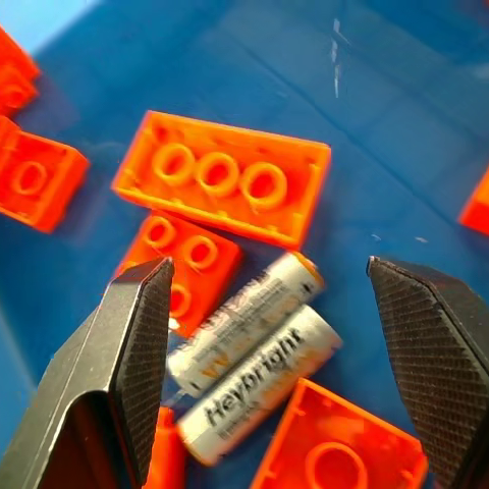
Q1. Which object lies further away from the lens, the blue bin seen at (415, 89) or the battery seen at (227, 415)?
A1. The blue bin is deeper.

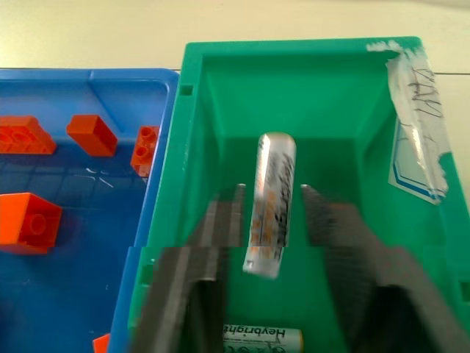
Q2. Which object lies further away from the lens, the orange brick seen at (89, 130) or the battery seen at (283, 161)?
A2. The orange brick is deeper.

